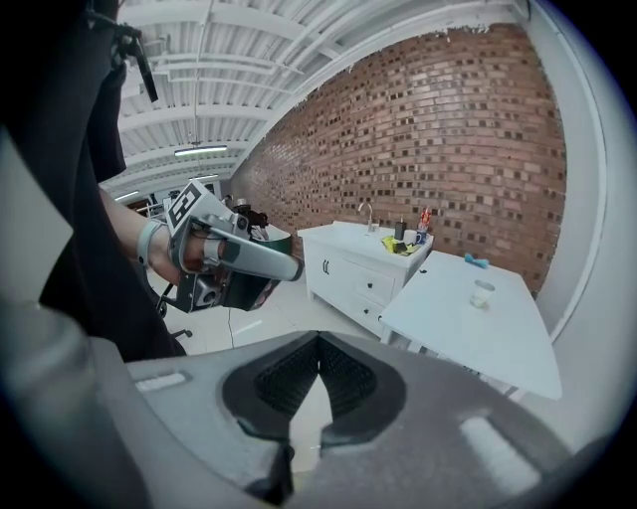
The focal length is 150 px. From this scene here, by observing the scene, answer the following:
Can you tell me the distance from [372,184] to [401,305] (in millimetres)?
1101

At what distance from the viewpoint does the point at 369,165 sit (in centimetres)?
115.6

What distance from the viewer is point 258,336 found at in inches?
46.58

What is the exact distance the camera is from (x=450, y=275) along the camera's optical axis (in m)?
0.579

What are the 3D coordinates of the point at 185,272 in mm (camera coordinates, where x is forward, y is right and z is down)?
(131, -145, 17)

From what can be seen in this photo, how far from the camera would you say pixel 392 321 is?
0.391 metres

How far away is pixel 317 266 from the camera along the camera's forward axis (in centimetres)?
135.6

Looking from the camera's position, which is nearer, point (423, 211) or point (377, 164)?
point (423, 211)

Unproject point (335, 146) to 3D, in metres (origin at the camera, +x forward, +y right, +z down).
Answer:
(1.348, 0.160, -1.140)

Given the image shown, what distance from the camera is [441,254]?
0.811 meters

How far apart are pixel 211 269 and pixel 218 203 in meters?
0.081

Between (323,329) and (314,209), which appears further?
(314,209)

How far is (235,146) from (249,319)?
433.9 centimetres

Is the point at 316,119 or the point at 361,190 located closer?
the point at 361,190

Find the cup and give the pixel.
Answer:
(482, 292)

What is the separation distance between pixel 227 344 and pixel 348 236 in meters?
1.397

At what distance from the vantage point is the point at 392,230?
117.0cm

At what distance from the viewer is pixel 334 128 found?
4.180 ft
